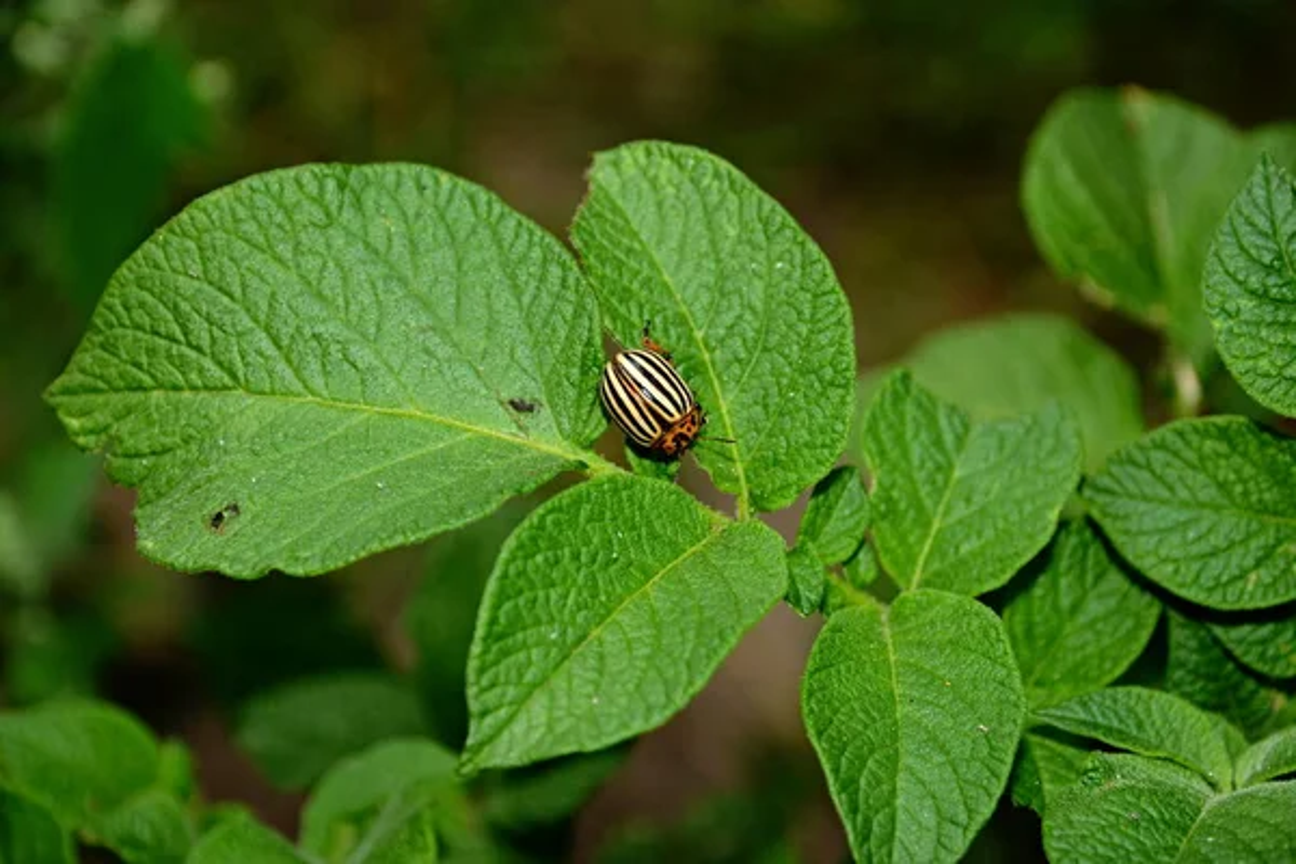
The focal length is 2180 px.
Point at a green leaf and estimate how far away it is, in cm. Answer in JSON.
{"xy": [333, 368], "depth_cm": 18.1}
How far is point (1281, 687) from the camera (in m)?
0.195
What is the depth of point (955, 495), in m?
0.193
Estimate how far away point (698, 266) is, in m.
0.187
